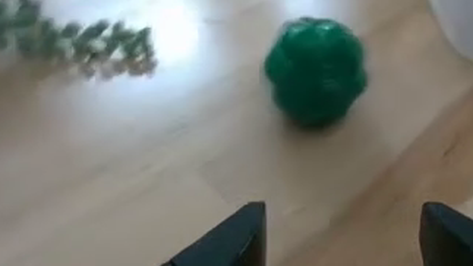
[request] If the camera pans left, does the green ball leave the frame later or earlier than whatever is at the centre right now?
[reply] Earlier.
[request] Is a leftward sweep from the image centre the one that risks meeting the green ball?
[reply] No.
